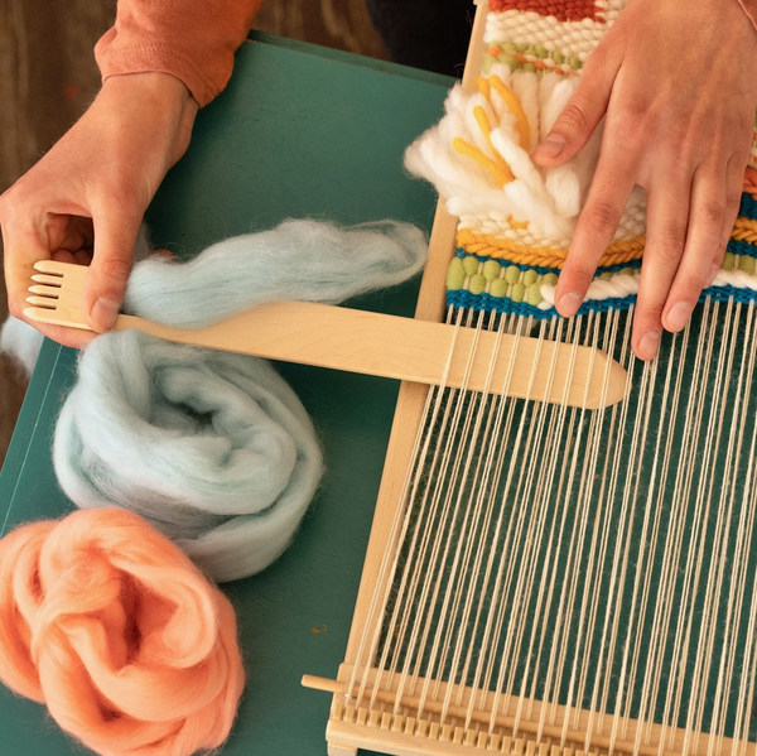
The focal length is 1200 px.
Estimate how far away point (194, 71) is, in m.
0.586
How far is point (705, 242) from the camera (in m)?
0.528
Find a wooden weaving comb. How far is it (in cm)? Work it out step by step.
Position in the image: (367, 346)
Edge pixels: (29, 290), (625, 381)
Size in pixels = sqrt((625 - 29)**2 + (381 - 290)**2) = 603 px
Physical size ~ 26.0 cm
Distance = focal length * physical size / size in pixels = 1200 * 26.0 / 603 = 51.7 cm
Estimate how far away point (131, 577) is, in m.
0.469
